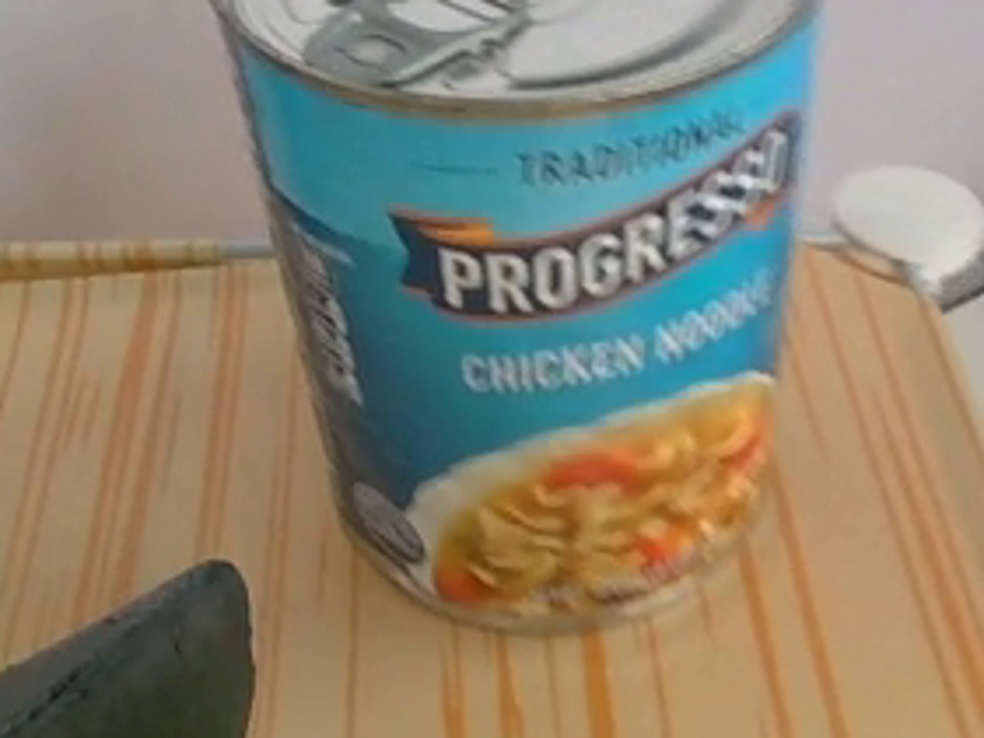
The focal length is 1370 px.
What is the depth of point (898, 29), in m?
0.636
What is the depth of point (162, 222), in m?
0.452
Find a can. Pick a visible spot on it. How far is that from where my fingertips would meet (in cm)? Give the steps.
Where the fingertips would meet: pixel (651, 599), depth: about 14.9 cm
Can: pixel (516, 22), depth: about 17.4 cm
Ahead = object depth - fingertip depth = 17.4 - 14.9 = 2.5 cm
Right of the fingertips: about -1.8 cm
Down from the fingertips: about -7.0 cm
Total distance = sqrt(ahead^2 + right^2 + down^2) = sqrt(2.5^2 + (-1.8)^2 + (-7.0)^2) = 7.6 cm
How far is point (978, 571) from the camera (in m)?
0.249
